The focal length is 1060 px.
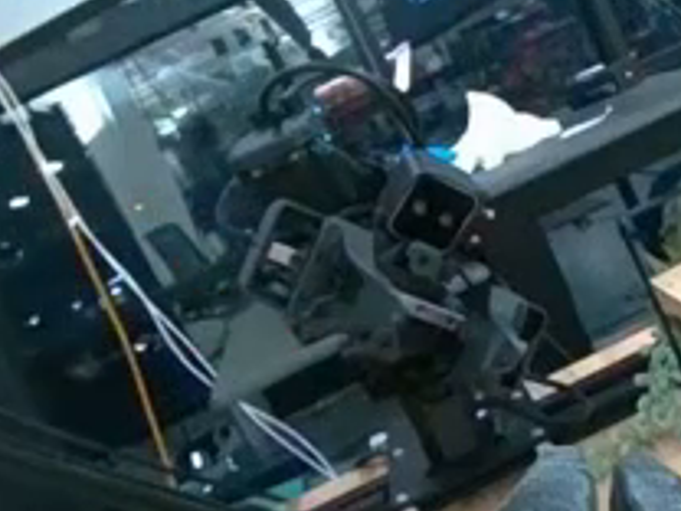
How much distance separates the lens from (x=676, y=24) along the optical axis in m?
3.580

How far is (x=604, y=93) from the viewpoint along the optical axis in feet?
5.254

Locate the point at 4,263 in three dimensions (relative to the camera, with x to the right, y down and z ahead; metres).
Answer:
(-1.101, 0.034, 3.782)

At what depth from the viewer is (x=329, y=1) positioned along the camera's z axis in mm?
3696

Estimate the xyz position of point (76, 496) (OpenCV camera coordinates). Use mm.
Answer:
(-182, 171, 777)

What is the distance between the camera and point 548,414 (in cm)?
78.6

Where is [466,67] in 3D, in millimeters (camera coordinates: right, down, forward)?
(194, -281, 1594)

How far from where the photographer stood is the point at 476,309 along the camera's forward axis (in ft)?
2.051

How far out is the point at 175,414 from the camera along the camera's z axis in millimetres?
3850

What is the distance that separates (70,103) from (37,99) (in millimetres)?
102

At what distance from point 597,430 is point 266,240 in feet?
1.012

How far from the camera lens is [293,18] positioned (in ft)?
12.162

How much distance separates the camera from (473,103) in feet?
4.778

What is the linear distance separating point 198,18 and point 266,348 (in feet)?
8.366

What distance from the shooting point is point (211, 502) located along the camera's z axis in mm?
776
